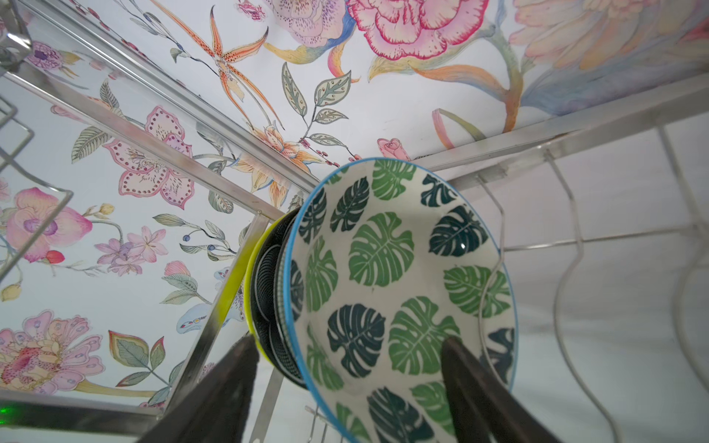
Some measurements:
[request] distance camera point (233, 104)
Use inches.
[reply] The camera is 18.4 in from point (233, 104).
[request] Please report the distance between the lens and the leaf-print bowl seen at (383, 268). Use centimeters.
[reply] Estimated at 15.9 cm.
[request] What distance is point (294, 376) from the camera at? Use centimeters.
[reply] The camera is 13.8 cm from point (294, 376).
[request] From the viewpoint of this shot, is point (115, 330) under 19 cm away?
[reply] nope
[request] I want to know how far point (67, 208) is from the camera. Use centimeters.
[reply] Close to 40.6 cm.
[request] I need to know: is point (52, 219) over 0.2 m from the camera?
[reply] yep
